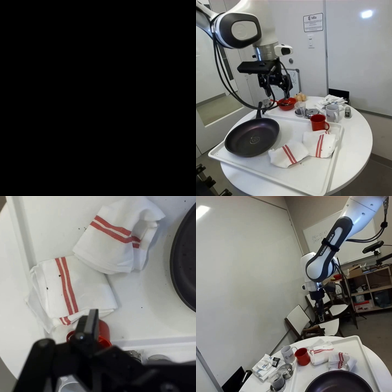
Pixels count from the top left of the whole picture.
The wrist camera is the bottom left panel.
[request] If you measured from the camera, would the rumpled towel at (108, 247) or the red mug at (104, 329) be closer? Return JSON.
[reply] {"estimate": "rumpled towel"}
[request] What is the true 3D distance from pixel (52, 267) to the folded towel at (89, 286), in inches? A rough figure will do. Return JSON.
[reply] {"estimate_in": 4}
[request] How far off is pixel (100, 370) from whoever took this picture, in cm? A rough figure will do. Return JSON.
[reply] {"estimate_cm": 9}
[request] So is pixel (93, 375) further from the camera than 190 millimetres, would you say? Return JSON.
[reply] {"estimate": false}
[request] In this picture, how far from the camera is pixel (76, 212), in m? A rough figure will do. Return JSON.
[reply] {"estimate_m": 0.43}
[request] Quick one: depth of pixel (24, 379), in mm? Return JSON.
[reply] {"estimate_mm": 88}
